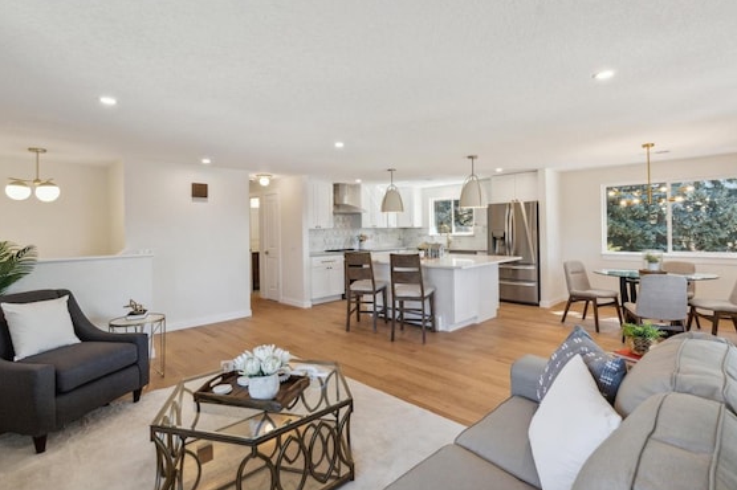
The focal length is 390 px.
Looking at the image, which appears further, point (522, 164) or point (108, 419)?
point (522, 164)

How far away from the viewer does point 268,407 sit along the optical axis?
2034 mm

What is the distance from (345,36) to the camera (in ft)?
6.25

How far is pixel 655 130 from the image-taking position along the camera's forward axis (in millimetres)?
3787

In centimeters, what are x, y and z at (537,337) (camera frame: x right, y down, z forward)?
(208, 113, 476)

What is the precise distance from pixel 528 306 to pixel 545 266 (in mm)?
736

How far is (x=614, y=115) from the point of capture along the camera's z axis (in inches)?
129

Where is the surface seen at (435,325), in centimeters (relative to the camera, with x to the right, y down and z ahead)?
(90, 106, 519)

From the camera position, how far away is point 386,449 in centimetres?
242

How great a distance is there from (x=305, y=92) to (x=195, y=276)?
154 inches

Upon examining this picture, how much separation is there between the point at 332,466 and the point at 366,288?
10.6ft

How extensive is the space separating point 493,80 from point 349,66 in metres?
0.96

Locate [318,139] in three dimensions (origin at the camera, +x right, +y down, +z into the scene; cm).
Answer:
(-52, -111, 404)

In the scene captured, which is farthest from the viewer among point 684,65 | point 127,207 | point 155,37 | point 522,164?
point 522,164

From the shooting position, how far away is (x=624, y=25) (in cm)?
181

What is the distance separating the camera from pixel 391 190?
6.11 metres

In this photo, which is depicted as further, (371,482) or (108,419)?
(108,419)

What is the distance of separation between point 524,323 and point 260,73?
185 inches

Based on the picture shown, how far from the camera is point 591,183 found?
6.55m

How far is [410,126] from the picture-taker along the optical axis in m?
3.56

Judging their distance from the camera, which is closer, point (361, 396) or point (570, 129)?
point (361, 396)

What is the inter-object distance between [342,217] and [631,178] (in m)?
5.23

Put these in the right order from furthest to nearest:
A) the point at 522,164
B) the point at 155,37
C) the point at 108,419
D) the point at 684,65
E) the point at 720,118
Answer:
1. the point at 522,164
2. the point at 720,118
3. the point at 108,419
4. the point at 684,65
5. the point at 155,37
